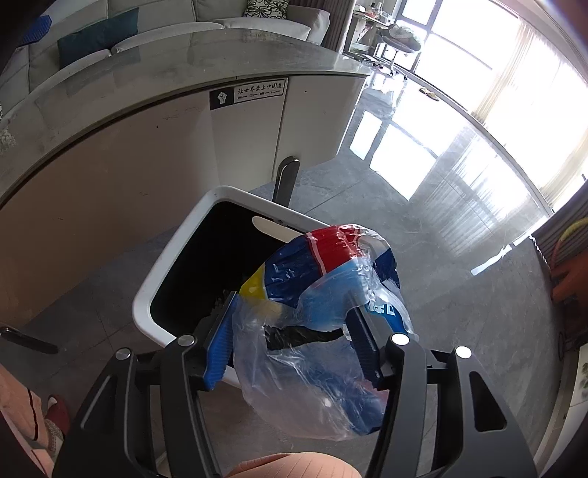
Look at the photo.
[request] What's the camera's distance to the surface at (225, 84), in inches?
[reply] 8.4
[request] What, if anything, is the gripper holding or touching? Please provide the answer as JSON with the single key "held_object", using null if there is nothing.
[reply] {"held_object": "crumpled plastic packaging, partly clear with blue, red and yellow areas"}
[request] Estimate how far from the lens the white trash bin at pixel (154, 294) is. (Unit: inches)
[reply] 7.7
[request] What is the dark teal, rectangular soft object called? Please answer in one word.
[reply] Cushion
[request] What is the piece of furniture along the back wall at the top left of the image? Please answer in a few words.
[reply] A light grey sofa
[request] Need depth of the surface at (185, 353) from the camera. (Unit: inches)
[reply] 2.6
